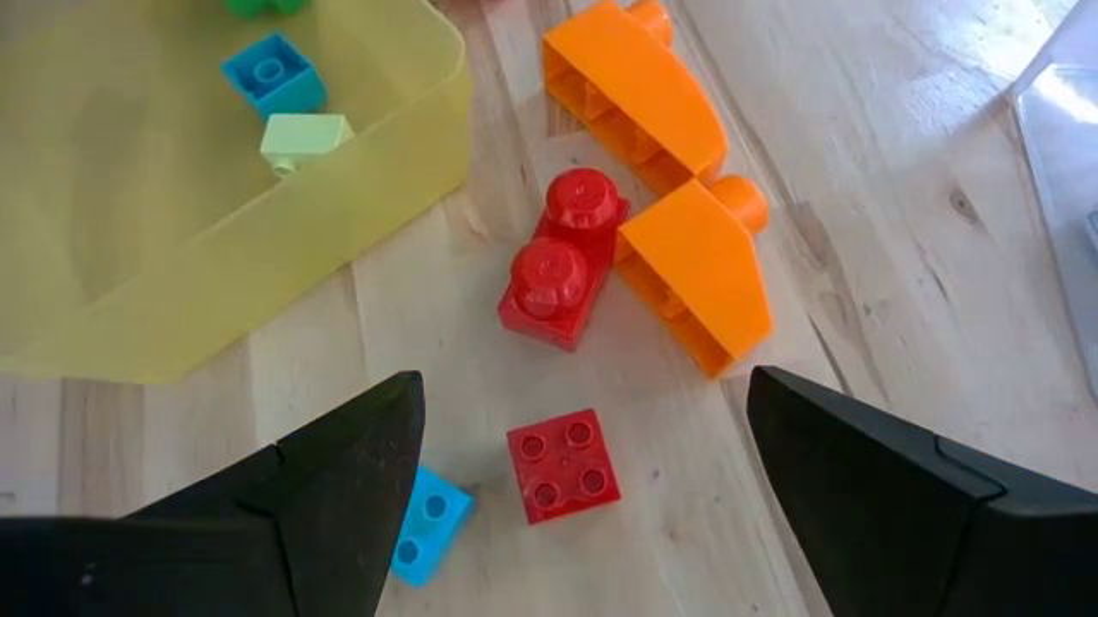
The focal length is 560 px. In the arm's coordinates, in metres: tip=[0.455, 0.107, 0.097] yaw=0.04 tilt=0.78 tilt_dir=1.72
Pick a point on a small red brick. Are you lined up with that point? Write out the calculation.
Small red brick: at (565, 463)
Spot straight below the gripper: (606, 462)
Error right in the picture: about -0.014 m
Error up in the picture: about 0.000 m
Picture right, in the arm's axes = (cos(yaw), sin(yaw)) = (cos(0.04), sin(0.04)) = (0.999, 0.040)
Picture up, in the arm's axes = (-sin(yaw), cos(yaw)) = (-0.040, 0.999)
Move = error right * picture right + error up * picture up = -0.014 * (0.999, 0.040) + 0.000 * (-0.040, 0.999) = (-0.014, -0.001) m
Target = tip + move = (0.455, 0.107) + (-0.014, -0.001) = (0.441, 0.106) m
Distance to move = sqrt((-0.014)^2 + (-0.001)^2) = 0.014 m
Lined up (within 0.02 m)? 0.014 < 0.02, so yes
